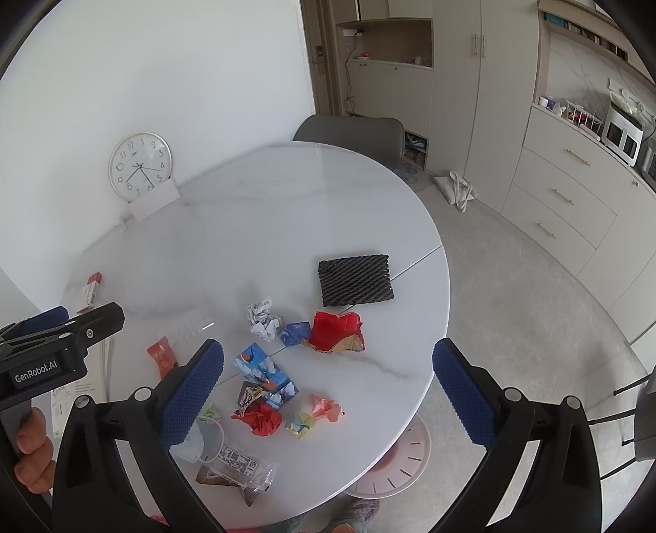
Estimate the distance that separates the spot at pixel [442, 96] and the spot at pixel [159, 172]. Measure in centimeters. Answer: 186
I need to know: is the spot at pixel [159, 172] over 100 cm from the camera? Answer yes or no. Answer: no
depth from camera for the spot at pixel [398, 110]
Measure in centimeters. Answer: 186
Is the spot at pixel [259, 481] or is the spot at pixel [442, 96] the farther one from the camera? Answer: spot at pixel [442, 96]
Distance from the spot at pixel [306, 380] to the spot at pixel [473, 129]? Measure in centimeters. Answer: 188
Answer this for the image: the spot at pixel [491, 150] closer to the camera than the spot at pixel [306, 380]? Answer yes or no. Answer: no
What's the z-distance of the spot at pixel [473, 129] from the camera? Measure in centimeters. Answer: 137
